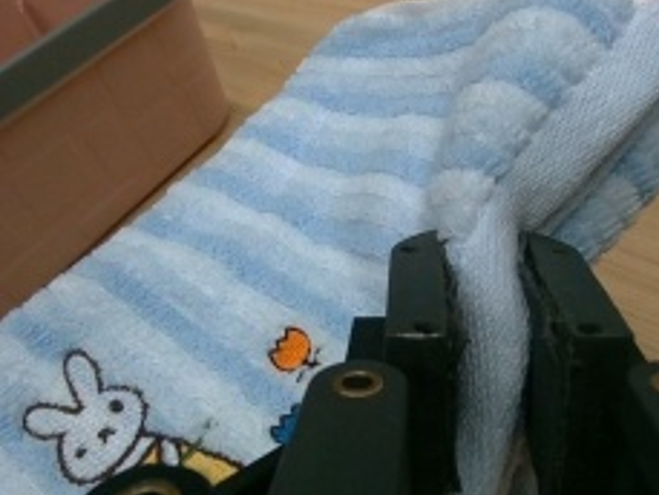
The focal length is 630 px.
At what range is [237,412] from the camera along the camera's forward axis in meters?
0.102

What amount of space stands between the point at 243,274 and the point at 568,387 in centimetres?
7.5

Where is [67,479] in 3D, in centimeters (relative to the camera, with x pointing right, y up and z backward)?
(-4.1, -3.7, -10.6)

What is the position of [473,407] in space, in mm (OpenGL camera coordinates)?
(20, -22, -84)

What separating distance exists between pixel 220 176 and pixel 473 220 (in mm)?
82

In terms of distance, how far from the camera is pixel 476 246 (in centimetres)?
9.4

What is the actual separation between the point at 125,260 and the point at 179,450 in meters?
0.052

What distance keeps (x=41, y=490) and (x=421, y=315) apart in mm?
70

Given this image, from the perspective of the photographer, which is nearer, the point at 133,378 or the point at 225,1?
the point at 133,378

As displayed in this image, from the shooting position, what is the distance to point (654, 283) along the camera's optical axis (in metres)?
0.208

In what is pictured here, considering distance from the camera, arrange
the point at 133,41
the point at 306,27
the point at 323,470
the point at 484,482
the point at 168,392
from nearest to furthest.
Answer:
the point at 323,470 → the point at 484,482 → the point at 168,392 → the point at 133,41 → the point at 306,27

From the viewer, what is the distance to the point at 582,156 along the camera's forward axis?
9.7 cm

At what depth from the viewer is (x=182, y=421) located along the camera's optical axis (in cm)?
10.5

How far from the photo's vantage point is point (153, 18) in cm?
27.2

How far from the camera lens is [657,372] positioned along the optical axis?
0.065m

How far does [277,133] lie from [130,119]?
0.461ft

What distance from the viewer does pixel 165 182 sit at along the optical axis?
1.044ft

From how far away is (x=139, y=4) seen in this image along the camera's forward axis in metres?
0.264

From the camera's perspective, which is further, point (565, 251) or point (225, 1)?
point (225, 1)

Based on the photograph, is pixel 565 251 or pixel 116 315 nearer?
pixel 565 251

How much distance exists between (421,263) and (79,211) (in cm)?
22.6

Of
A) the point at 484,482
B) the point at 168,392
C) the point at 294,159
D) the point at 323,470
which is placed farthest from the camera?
the point at 294,159

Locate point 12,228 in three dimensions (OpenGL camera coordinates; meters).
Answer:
(-0.120, 0.007, -0.262)
